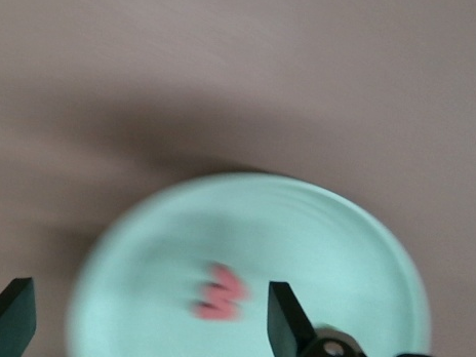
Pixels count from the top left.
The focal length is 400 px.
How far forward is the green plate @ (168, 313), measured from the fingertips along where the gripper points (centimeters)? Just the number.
7.6
